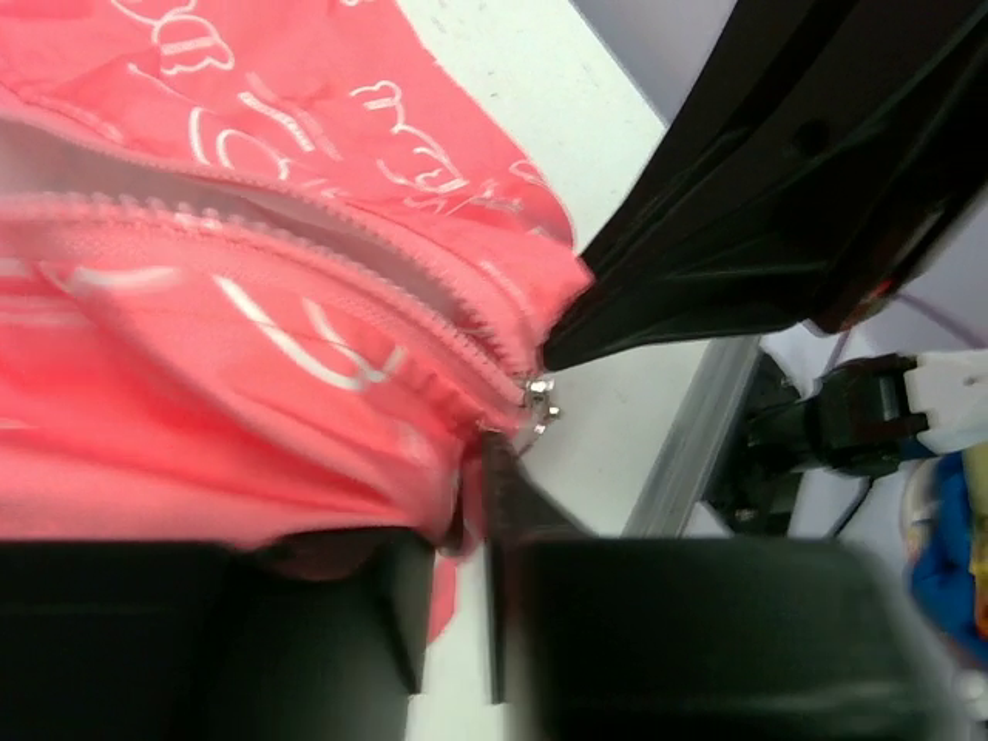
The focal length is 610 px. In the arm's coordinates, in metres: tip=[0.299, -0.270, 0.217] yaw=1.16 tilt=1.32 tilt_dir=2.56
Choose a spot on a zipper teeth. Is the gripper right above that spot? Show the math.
Zipper teeth: at (482, 366)
Spot straight below the gripper: (460, 444)
Error right in the picture ≈ -0.001 m
Error up in the picture ≈ 0.016 m
Picture right, in the arm's axes = (cos(yaw), sin(yaw)) = (cos(1.16), sin(1.16)) = (0.399, 0.917)
Picture up, in the arm's axes = (-sin(yaw), cos(yaw)) = (-0.917, 0.399)
Move = error right × picture right + error up × picture up = -0.001 × (0.399, 0.917) + 0.016 × (-0.917, 0.399) = (-0.015, 0.005) m
Target = tip + move = (0.299, -0.270) + (-0.015, 0.005) = (0.284, -0.265) m
Length of the move = √((-0.015)² + 0.005²) = 0.016 m
Lined up (within 0.02 m)? 0.016 < 0.02, so yes
